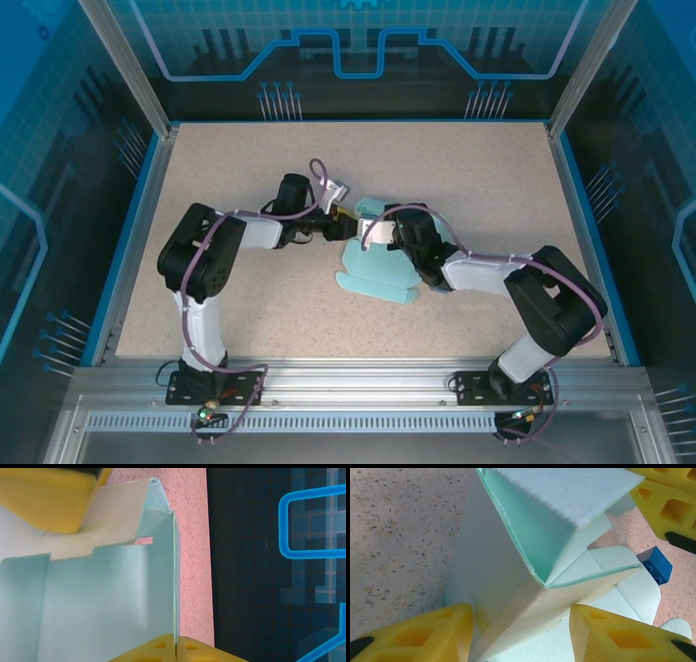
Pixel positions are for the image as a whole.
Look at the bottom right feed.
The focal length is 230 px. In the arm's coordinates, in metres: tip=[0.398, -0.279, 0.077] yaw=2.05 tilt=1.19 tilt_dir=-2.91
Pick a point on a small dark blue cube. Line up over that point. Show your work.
Small dark blue cube: pixel (657, 564)
Going straight down, the gripper lands at: (521, 615)
Offset right in the picture ~ 0.200 m
Offset up in the picture ~ 0.097 m
Picture right, in the arm's axes = (cos(yaw), sin(yaw)) = (cos(2.05), sin(2.05)) = (-0.461, 0.887)
Picture up, in the arm's axes = (-sin(yaw), cos(yaw)) = (-0.887, -0.461)
Move = offset right * picture right + offset up * picture up = 0.200 * (-0.461, 0.887) + 0.097 * (-0.887, -0.461) = (-0.178, 0.133) m
Goal = tip + move = (0.398, -0.279) + (-0.178, 0.133) = (0.220, -0.146) m
Length of the move = sqrt((-0.178)**2 + 0.133**2) = 0.222 m
Lined up before the move (within 0.02 m)? 0.222 >= 0.02, so no
